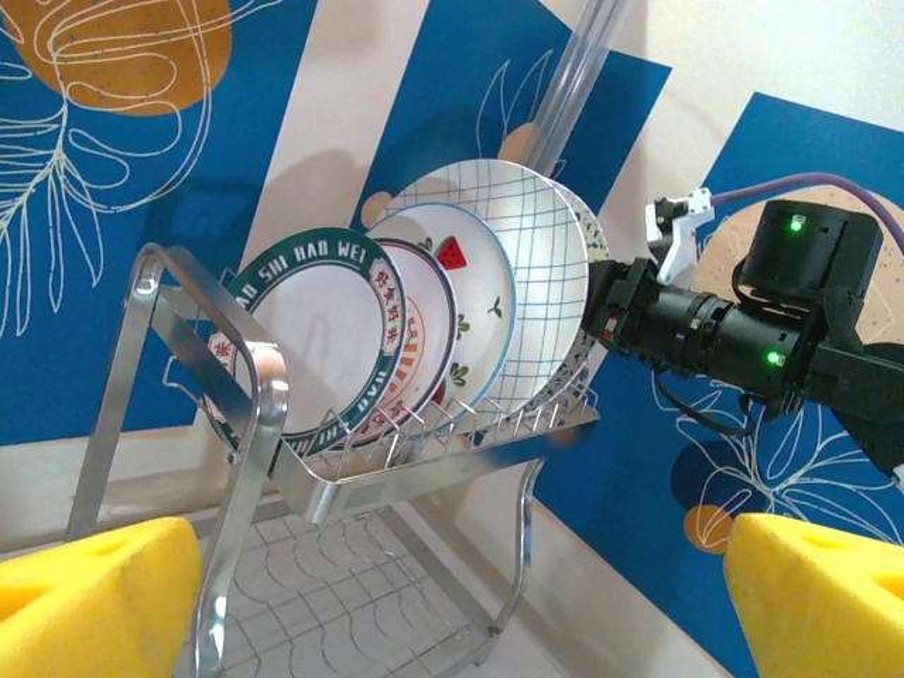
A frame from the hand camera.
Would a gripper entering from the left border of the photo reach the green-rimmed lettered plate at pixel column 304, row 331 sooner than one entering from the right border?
yes

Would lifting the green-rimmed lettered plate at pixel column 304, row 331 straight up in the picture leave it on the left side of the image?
yes

